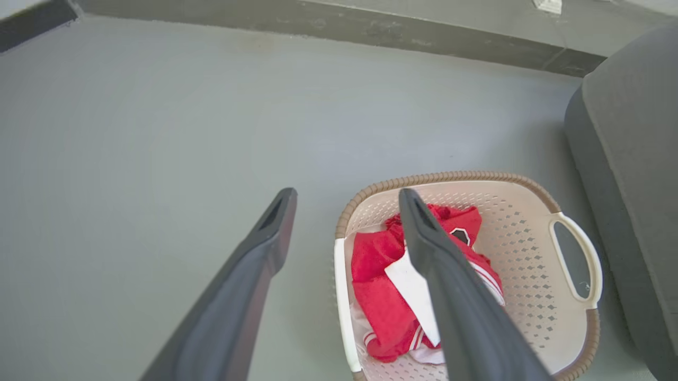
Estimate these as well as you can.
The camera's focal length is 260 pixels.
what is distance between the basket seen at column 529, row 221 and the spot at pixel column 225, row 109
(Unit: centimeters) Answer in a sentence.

It's about 47.5 cm.

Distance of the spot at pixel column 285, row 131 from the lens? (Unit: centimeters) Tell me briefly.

Around 43.2 cm.

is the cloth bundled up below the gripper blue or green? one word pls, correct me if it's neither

Red

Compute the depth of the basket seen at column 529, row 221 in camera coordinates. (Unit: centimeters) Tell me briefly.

Roughly 32.4 cm.

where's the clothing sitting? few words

inside the plastic basket

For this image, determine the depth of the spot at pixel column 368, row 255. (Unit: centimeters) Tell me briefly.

33.7 cm from the camera.

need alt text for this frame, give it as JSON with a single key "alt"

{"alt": "Wrist camera view of two gripper fingers above a plastic basket holding red and white clothing on a grey floor"}

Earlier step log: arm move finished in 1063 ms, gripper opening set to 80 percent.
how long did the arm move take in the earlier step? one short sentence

The arm move took 1063 ms.

